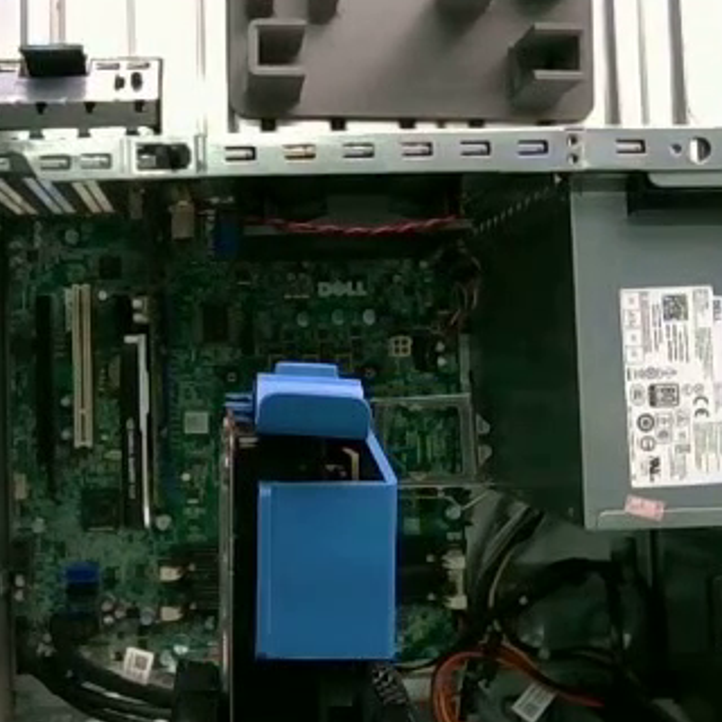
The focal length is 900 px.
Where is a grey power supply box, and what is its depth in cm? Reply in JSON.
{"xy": [628, 362], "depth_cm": 34.7}
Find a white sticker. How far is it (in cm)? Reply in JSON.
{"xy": [673, 328], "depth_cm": 34.7}
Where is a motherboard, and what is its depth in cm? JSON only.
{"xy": [145, 321], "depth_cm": 42.3}
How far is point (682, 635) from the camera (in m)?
0.461
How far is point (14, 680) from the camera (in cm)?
47.5
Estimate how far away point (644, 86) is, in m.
0.514
